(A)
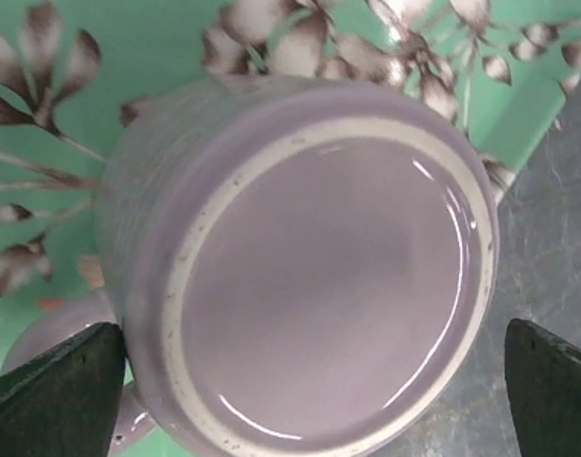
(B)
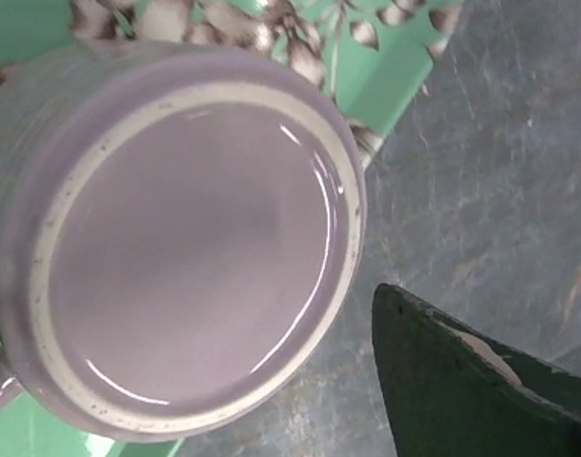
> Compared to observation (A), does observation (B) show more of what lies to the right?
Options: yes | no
yes
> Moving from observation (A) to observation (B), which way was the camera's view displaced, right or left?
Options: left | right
right
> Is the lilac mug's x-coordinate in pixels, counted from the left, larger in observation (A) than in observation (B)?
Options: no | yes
yes
